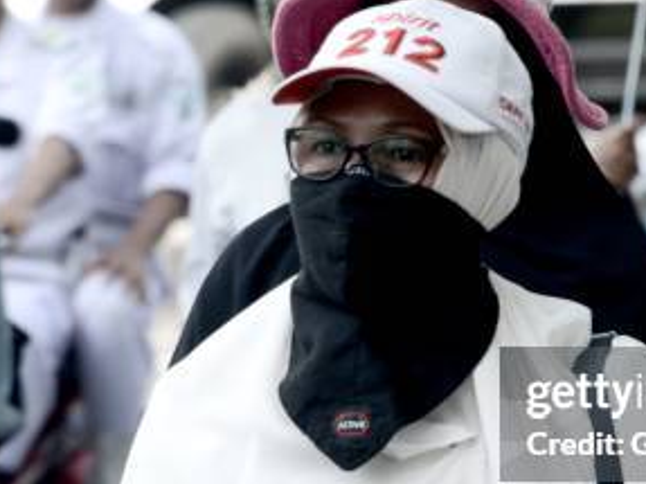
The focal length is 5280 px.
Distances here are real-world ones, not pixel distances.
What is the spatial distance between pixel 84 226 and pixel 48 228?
0.83ft

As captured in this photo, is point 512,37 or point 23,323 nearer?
point 512,37

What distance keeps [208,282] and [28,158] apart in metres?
6.97

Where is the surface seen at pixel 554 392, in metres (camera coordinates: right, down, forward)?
(0.29, 0.19, 6.65)

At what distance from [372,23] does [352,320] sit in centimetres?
40

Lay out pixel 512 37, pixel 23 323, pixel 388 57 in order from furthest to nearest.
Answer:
1. pixel 23 323
2. pixel 512 37
3. pixel 388 57

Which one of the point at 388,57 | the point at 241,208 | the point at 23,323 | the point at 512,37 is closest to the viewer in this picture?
the point at 388,57

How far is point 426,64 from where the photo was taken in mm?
6669

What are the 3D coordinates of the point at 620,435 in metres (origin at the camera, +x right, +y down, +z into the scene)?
(0.37, 0.24, 6.58)

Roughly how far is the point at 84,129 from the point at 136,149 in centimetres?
45

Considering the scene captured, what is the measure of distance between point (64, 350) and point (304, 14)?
617 cm

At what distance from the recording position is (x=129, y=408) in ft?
47.3

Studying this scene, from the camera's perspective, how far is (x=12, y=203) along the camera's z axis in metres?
14.3

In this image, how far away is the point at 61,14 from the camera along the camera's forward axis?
51.0 feet

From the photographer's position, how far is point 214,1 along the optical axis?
65.7 feet

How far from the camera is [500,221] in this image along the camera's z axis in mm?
7374

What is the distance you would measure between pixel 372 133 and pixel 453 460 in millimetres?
459

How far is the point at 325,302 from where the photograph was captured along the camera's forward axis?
22.0ft

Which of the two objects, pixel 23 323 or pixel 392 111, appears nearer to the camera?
pixel 392 111

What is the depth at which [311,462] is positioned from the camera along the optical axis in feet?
21.5

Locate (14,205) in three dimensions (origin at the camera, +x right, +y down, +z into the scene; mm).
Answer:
(-834, -97, 14285)

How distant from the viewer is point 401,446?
6530 mm

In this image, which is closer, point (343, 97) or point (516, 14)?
point (343, 97)
